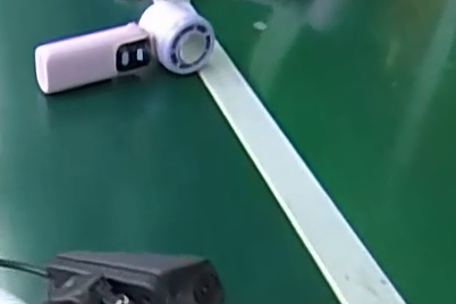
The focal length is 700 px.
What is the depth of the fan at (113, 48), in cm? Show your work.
Edges: (34, 58), (213, 33)
Physical span: about 17.0 cm
Apparent span = sqrt((213 - 34)^2 + (58 - 33)^2) = 181 px
Distance = focal length * physical span / apparent span = 700 * 17.0 / 181 = 65.7 cm
